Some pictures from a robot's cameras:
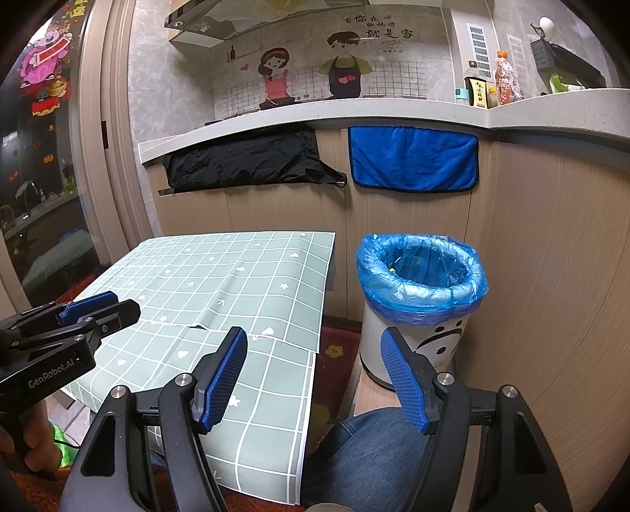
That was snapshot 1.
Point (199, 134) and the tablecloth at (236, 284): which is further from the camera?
Point (199, 134)
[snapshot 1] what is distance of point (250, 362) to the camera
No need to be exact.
27 cm
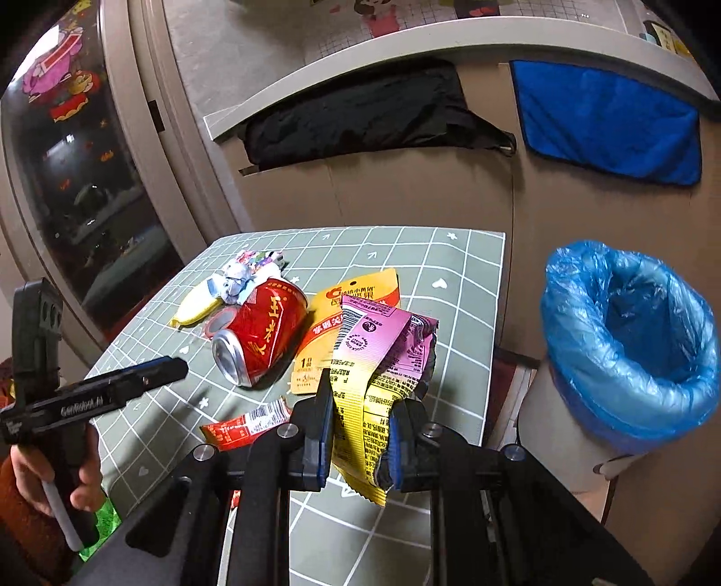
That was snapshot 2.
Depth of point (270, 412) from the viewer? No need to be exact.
19 cm
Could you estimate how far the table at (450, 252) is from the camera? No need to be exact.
31 cm
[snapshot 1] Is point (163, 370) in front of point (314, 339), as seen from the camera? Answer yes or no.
Yes
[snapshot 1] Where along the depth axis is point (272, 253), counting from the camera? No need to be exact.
49 cm
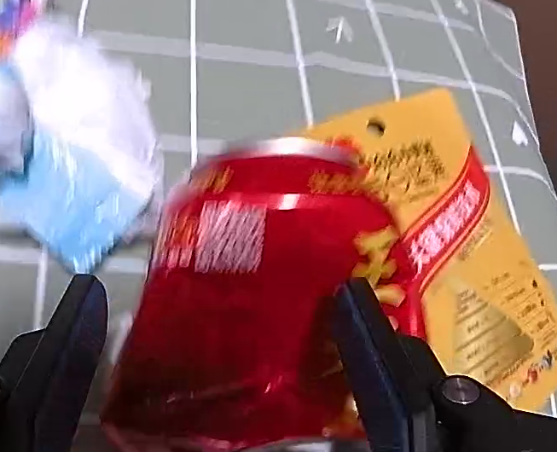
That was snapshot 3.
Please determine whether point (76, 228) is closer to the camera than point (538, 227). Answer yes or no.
Yes
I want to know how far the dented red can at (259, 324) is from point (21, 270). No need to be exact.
8 cm
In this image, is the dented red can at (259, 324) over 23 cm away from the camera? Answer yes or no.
No
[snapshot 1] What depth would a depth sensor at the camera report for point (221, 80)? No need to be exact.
109 cm
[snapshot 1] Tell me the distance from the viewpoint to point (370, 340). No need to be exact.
49 cm
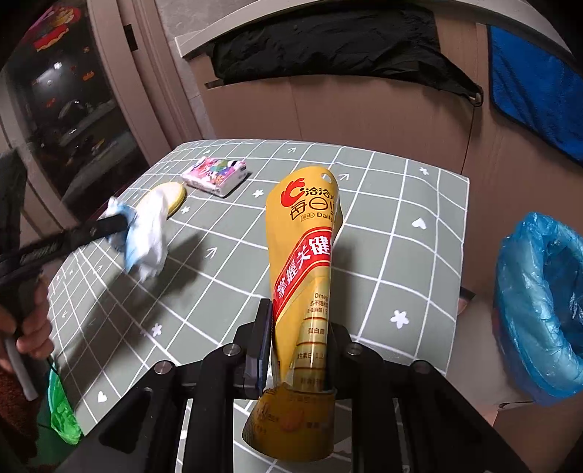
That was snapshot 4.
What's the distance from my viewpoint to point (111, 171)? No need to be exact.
92 cm
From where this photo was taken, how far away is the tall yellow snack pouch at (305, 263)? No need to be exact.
9 cm
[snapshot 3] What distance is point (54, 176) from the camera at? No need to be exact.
14 cm
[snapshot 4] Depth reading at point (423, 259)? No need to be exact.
17 cm
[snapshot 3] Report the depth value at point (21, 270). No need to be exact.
15 cm
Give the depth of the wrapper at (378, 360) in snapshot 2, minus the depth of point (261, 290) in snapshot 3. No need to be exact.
-2 cm
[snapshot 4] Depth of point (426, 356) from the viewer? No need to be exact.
13 cm
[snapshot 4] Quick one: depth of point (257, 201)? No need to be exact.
27 cm
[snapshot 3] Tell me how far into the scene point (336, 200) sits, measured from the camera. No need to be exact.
13 cm
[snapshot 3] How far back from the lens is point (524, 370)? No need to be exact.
18 cm
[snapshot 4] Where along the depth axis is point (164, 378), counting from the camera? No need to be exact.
5 cm
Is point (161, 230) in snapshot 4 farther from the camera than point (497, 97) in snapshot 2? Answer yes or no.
No
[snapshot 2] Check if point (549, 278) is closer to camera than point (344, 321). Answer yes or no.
No
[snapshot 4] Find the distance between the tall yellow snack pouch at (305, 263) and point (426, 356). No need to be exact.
13 cm
